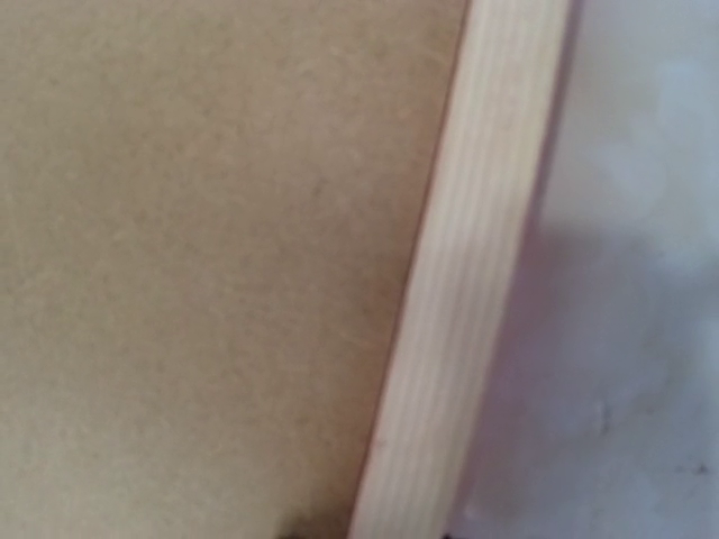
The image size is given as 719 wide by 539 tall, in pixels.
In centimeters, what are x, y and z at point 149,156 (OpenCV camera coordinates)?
(-3.4, -1.9, 9.2)

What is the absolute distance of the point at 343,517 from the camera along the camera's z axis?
93 millimetres

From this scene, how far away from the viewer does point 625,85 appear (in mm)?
90

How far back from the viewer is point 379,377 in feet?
0.297

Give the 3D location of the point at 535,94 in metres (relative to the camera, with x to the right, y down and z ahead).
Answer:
(0.028, -0.027, 0.084)

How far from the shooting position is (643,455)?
0.094 meters

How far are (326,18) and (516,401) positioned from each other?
0.071 m

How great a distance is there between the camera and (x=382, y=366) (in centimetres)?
9.0

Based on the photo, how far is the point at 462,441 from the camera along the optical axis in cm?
9.0

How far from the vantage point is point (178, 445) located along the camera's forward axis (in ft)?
0.314

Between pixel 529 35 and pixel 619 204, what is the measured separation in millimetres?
32

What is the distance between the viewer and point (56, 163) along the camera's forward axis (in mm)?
96

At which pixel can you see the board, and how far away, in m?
(203,248), 0.092 m

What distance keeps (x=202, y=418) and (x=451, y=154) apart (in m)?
0.060
